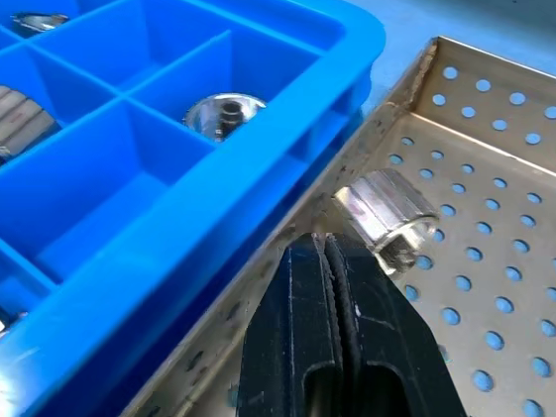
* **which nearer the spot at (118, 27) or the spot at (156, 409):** the spot at (156, 409)
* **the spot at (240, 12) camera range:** 14.9 centimetres
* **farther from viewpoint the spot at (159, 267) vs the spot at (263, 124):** the spot at (263, 124)
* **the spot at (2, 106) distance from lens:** 12.3 centimetres
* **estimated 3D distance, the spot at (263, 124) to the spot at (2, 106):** 8.9 centimetres
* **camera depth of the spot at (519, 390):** 11.9 centimetres
